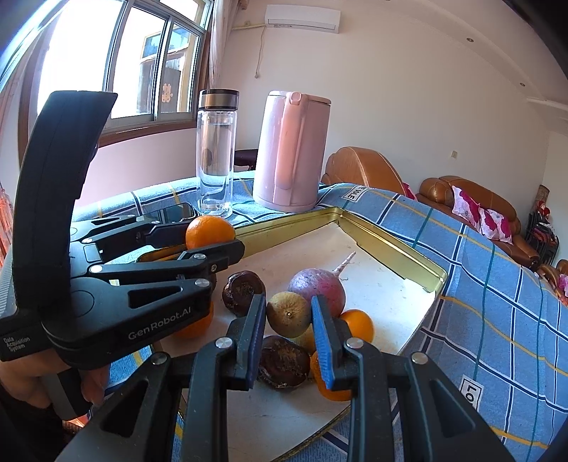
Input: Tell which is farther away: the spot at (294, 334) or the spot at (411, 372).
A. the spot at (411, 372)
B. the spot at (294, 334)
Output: B
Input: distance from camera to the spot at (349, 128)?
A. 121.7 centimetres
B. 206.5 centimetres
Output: B
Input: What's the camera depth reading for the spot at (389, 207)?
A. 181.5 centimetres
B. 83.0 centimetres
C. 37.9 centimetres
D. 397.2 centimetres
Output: C
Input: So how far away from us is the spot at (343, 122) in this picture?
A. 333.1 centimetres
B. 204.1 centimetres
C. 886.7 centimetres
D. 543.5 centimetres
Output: B
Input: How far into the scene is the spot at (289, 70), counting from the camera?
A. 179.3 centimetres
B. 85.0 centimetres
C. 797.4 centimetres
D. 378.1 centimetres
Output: A
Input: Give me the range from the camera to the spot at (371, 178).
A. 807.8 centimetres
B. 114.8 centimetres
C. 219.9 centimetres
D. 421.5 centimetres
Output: B
